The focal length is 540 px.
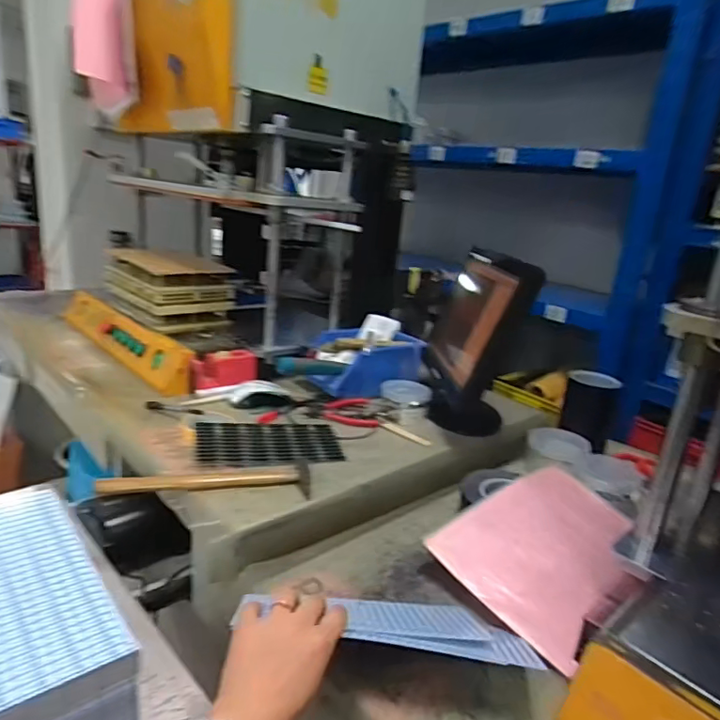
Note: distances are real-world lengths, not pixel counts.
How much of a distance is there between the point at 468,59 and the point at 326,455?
1.734m

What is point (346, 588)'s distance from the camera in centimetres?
60.6

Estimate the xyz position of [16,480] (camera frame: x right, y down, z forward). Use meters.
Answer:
(-1.053, 0.370, 1.649)

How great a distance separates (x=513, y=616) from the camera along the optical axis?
566 mm

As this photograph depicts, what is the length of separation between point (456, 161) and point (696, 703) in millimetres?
2020

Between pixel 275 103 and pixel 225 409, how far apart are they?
58.8cm

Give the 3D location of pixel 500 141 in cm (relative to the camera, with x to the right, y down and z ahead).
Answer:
(54.6, -84.8, 208.7)

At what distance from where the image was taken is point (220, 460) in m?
0.830

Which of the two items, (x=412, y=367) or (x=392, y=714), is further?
(x=412, y=367)

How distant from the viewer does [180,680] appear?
1.982 ft

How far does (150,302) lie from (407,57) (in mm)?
760

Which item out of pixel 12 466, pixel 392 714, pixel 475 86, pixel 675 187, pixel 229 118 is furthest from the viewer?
pixel 475 86

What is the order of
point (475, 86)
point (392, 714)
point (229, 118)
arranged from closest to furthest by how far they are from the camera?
point (392, 714) → point (229, 118) → point (475, 86)

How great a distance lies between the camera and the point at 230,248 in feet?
5.602

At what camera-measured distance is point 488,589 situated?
1.959ft

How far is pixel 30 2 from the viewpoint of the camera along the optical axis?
1.687m

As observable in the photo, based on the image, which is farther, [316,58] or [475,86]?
[475,86]

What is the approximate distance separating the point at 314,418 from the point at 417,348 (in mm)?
293

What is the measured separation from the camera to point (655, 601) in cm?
50.9

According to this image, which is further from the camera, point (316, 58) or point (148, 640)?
point (316, 58)

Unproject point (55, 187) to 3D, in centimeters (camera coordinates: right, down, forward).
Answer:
(-101.8, -57.8, 180.1)

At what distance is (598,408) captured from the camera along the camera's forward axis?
91.3 centimetres

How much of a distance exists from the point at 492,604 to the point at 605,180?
1526mm
